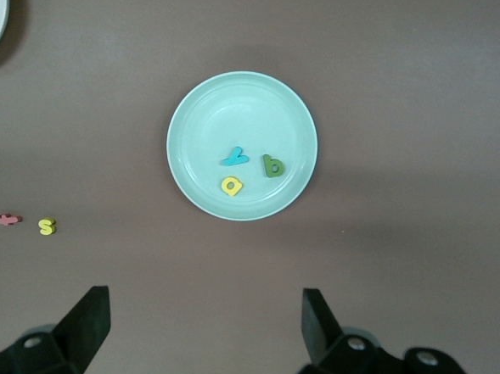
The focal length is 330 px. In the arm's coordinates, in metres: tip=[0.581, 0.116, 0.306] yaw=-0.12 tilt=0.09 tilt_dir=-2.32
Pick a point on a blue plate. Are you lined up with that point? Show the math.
Blue plate: at (246, 111)
Spot straight below the gripper: (231, 178)
Gap right in the picture ≈ 0.021 m
Gap up in the picture ≈ 0.092 m
Picture right, in the arm's axes = (cos(yaw), sin(yaw)) = (cos(-0.12), sin(-0.12)) = (0.993, -0.120)
Picture up, in the arm's axes = (-sin(yaw), cos(yaw)) = (0.120, 0.993)
Move = gap right * picture right + gap up * picture up = 0.021 * (0.993, -0.120) + 0.092 * (0.120, 0.993) = (0.032, 0.089) m
Goal = tip + move = (0.581, 0.116) + (0.032, 0.089) = (0.613, 0.205) m
Distance to move = sqrt(0.032^2 + 0.089^2) = 0.095 m
Lined up (within 0.02 m)? 0.095 >= 0.02, so no
